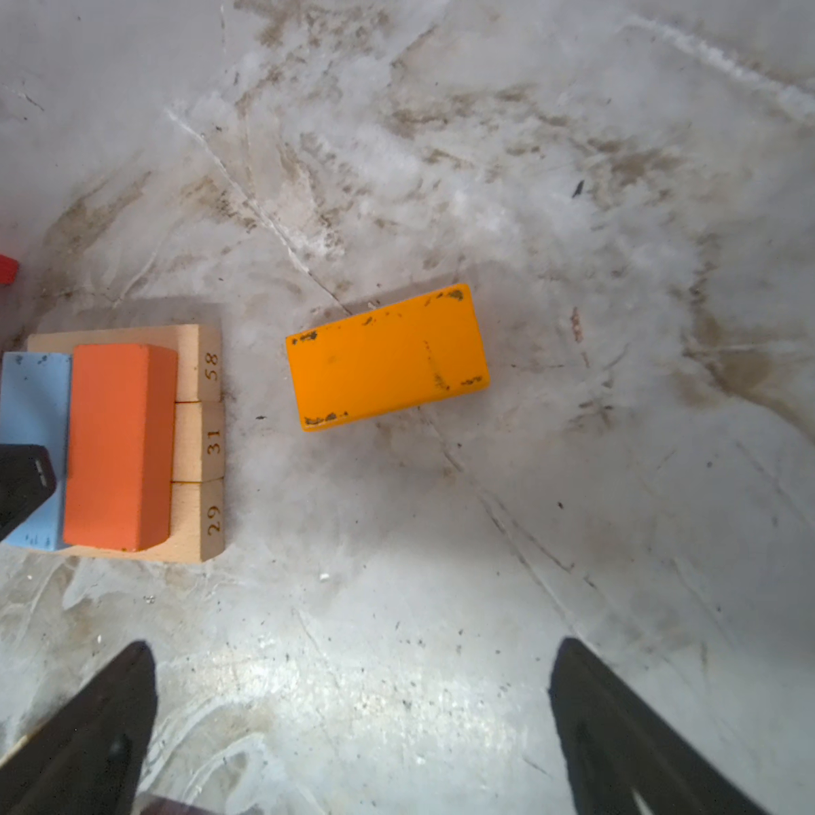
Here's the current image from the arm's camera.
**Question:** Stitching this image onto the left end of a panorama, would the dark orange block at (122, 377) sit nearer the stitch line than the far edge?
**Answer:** no

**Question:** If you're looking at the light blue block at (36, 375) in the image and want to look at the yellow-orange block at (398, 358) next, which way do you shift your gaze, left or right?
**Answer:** right

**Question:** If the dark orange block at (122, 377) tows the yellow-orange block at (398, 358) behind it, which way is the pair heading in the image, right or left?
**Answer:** left

